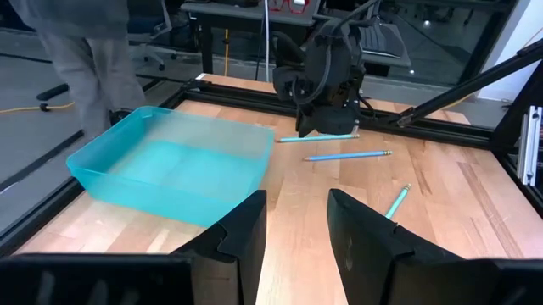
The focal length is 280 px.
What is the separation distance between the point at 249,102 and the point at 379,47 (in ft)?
1.759

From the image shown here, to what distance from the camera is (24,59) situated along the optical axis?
10.682ft

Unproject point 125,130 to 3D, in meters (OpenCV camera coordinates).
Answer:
(-0.255, -0.043, 0.470)

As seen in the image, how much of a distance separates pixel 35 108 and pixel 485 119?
13.543 feet

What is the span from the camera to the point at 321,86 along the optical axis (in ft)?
1.224

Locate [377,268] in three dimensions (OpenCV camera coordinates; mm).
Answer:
(25, 28, 67)

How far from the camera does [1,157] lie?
1872 mm

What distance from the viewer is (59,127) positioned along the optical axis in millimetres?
2199

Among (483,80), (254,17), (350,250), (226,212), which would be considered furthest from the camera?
(254,17)

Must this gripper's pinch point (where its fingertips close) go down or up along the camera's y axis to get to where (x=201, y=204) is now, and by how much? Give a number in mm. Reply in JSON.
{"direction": "down", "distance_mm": 44}

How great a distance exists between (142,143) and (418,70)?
3.728 m

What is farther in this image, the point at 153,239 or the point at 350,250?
the point at 153,239

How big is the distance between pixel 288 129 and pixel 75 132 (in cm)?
223.5

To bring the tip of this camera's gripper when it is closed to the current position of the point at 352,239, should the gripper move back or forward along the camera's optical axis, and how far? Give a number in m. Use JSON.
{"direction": "back", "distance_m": 0.029}

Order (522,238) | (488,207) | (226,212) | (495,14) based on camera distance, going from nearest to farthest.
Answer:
(226,212) < (522,238) < (488,207) < (495,14)

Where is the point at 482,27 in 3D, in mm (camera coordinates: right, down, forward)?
(2376, -1462, 3097)

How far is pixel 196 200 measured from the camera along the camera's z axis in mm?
349

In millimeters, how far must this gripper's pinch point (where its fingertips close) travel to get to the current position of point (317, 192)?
356

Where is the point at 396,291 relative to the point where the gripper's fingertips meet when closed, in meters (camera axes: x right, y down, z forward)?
(0.017, 0.011, -0.050)

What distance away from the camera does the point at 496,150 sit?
1.957ft

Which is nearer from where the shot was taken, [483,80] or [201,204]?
[201,204]

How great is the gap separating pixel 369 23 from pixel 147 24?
3609mm

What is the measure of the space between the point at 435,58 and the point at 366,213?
158.00 inches

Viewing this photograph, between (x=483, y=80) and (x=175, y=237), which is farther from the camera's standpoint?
(x=483, y=80)

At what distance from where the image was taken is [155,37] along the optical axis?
3417 mm

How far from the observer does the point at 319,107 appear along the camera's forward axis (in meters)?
0.424

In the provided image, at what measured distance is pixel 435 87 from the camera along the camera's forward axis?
3.304m
